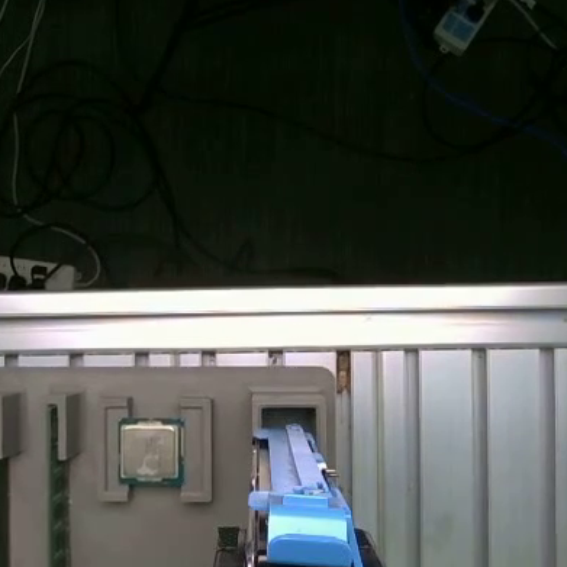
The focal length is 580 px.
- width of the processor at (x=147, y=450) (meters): 0.037
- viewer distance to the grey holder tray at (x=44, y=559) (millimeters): 336
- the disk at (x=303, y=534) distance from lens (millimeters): 133
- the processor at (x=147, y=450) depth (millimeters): 325
